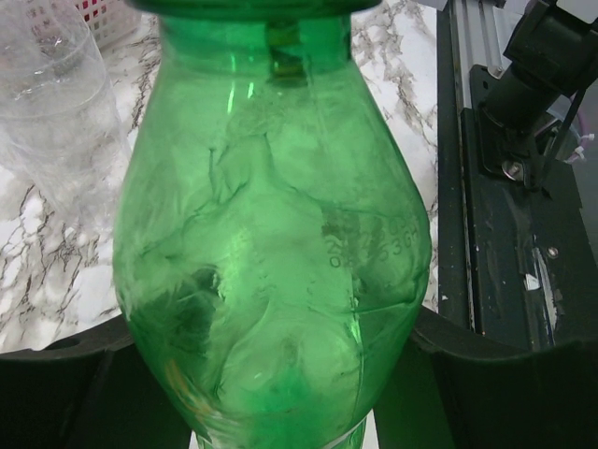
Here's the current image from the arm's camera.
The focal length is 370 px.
- how far away is the surface at [505, 228] from the camera in this shot
Use a full sentence.
- The z-distance from the camera to the surface at [505, 228] is 36.0 centimetres.
- What distance is there between the surface at [96, 210] and the surface at [537, 100]? Use a full sentence.
- The surface at [96, 210] and the surface at [537, 100] are 43.9 centimetres apart.
- Now determine: the surface at [405, 380] or the surface at [475, 233], which is farther from the camera? Use a full sentence.
- For the surface at [405, 380] versus the surface at [475, 233], the deeper object is the surface at [475, 233].
- What's the 3D distance the surface at [470, 108] to the surface at [505, 228]? Use a full sentence.
- The segment joining the surface at [470, 108] and the surface at [505, 228] has a length of 17.6 centimetres.
- Which is closer: the surface at [94, 436], the surface at [470, 108]? Use a full sentence.
- The surface at [94, 436] and the surface at [470, 108] differ in depth, and the closer of them is the surface at [94, 436].
- The surface at [537, 100] and the surface at [96, 210]: which is further from the camera? Use a full sentence.
- Of the surface at [537, 100] and the surface at [96, 210], the more remote from the camera is the surface at [537, 100].
